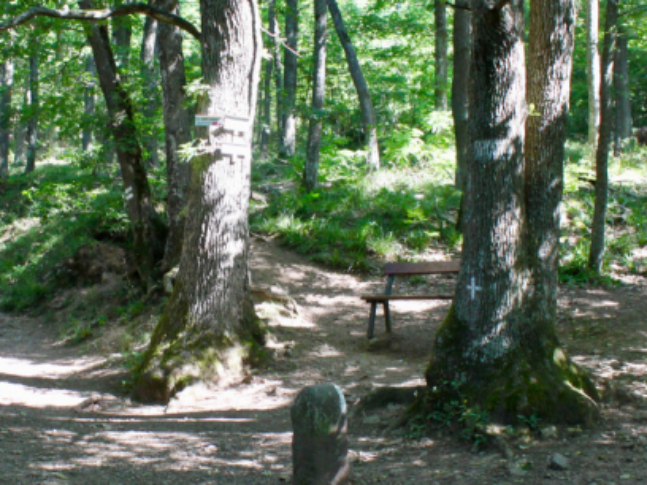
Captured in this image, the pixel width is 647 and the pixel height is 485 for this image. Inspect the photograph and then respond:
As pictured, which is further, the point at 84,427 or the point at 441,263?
the point at 441,263

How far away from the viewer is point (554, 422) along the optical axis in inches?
236

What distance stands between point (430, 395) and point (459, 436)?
466 millimetres

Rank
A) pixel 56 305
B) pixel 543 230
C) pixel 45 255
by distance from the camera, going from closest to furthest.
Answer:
pixel 543 230
pixel 56 305
pixel 45 255

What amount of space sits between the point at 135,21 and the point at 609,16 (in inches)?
326

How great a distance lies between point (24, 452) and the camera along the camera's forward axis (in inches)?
244

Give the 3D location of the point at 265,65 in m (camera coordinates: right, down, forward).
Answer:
(-2.16, -6.44, 27.84)

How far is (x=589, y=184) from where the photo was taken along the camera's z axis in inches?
616

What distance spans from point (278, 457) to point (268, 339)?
320cm

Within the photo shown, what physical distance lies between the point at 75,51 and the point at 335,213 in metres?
6.01

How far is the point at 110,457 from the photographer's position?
6168 mm

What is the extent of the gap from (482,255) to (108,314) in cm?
743

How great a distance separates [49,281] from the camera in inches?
548

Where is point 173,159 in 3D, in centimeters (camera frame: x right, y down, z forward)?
(-230, -128, 1144)

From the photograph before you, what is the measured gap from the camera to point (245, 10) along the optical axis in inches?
330

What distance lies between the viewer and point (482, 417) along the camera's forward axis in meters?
5.93

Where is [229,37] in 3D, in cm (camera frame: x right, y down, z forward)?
(-105, -226, 835)

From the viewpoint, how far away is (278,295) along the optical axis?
36.4ft

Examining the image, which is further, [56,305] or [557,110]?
[56,305]

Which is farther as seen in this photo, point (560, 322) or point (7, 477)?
point (560, 322)

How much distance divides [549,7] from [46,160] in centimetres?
2474

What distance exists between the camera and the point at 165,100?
11.2m

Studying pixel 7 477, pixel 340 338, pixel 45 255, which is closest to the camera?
pixel 7 477
